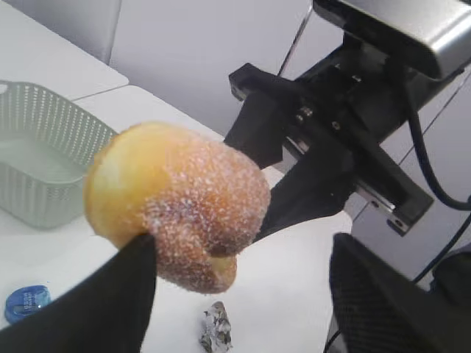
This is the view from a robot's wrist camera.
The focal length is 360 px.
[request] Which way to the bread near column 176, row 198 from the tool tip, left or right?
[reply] left
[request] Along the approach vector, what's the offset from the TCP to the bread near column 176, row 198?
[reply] around 0.006 meters
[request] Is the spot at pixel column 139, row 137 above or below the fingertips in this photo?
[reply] above
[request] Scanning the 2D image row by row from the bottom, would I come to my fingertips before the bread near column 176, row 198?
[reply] yes
